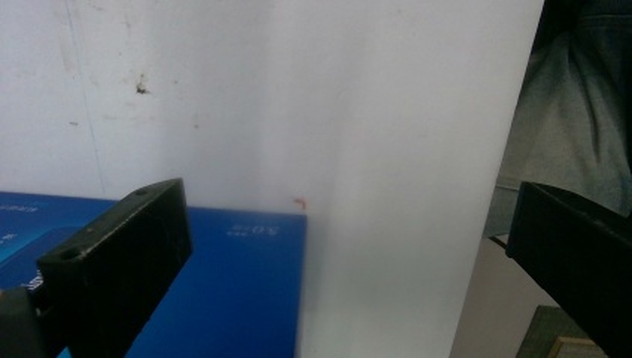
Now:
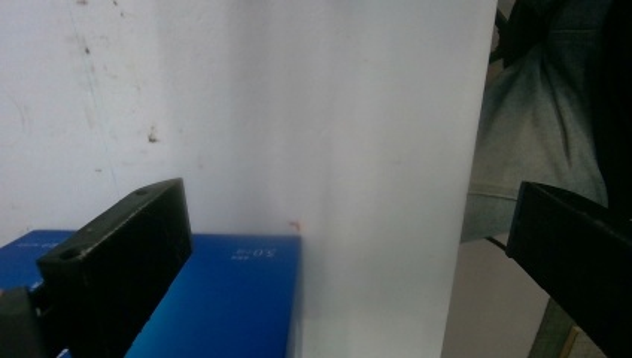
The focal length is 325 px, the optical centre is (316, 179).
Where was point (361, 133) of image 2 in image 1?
[386, 99]
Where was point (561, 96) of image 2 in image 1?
[592, 86]
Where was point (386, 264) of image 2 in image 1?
[399, 254]
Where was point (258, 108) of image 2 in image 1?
[269, 60]
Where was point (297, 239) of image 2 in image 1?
[302, 218]
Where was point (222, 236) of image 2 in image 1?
[216, 210]
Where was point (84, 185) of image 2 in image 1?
[56, 140]
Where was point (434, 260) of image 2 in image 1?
[453, 252]
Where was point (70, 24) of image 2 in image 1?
out of view
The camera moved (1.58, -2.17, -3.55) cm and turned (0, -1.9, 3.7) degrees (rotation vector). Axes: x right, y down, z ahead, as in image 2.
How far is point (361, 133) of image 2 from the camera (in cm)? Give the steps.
Match in image 1: (386, 99)
Lens distortion: small
With the camera's turn undone = (386, 99) rotated by (0, 1.9, -3.7) degrees = (392, 94)
Parallax in y = 94 - 133 = -39 px
Pixels from centre = 94 - 179 = -85 px
Depth = (focal length × move down - pixels from centre × move ahead) / parallax = (325 × (-2.17) - (-85) × (-3.55)) / (-39) = (-705.25 - 301.75) / (-39) = -1007 / (-39) = 25.8 cm
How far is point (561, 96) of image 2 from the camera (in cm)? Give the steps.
Match in image 1: (592, 86)
Lens distortion: small
With the camera's turn undone = (592, 86) rotated by (0, 1.9, -3.7) degrees = (604, 65)
Parallax in x = 604 - 561 = 43 px
Pixels from centre = 604 - 316 = 288 px
Depth = (focal length × move right - pixels from centre × move ahead) / parallax = (325 × 1.58 - 288 × (-3.55)) / 43 = (513.5 - (-1022.4)) / 43 = 1535.9 / 43 = 35.7 cm
